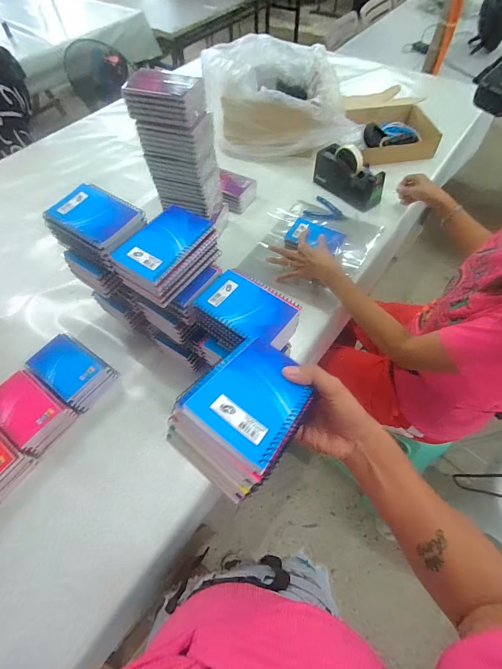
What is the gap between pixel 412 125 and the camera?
1155mm

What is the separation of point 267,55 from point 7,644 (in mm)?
1483

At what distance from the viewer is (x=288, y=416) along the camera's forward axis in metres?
0.299

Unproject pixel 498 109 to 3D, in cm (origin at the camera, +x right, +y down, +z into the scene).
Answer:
(29.6, -26.8, 39.8)

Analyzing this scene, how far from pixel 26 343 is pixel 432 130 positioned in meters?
1.335

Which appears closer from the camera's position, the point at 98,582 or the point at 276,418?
the point at 276,418

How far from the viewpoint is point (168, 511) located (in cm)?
55.4

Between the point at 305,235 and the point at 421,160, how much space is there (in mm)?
623

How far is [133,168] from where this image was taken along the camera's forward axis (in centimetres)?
114.1

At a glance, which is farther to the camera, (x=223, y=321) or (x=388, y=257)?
(x=388, y=257)

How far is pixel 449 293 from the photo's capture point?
2.038 ft

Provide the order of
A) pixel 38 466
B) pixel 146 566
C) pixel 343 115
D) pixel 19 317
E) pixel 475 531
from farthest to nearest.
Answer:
pixel 343 115, pixel 19 317, pixel 38 466, pixel 146 566, pixel 475 531

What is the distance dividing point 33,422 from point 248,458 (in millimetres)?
486

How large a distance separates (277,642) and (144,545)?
36.2cm

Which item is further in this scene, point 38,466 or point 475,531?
point 38,466

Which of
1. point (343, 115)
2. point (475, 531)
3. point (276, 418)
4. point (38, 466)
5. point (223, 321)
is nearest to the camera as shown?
point (276, 418)

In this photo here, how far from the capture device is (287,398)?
1.040ft

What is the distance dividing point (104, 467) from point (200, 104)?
28.52 inches

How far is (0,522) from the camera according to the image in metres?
0.541

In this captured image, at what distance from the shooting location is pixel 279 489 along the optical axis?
137.1 centimetres

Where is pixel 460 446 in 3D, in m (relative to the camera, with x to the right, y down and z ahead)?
(0.870, 0.467, 1.387)

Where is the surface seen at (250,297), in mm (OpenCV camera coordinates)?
(0, -54, 485)

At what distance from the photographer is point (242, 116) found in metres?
1.012
